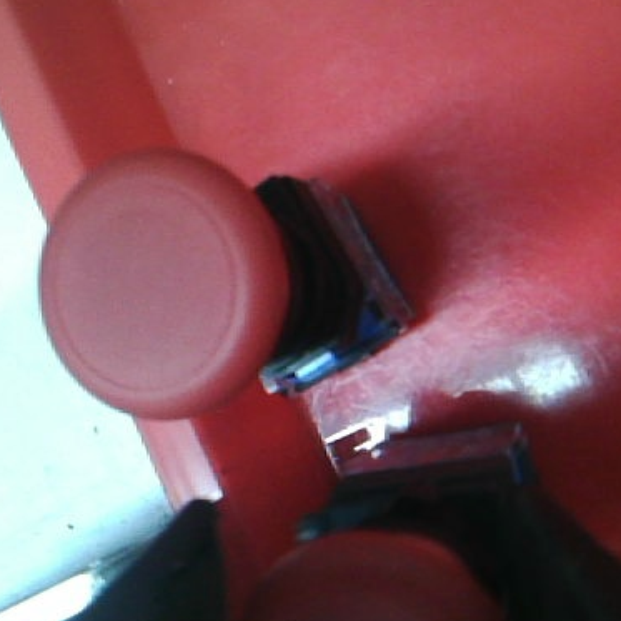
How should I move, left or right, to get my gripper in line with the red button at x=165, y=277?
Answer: Confirmed: left.
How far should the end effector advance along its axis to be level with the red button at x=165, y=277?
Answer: Still 0.012m.
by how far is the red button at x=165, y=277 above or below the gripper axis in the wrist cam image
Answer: Shift 0.038m up to line up.
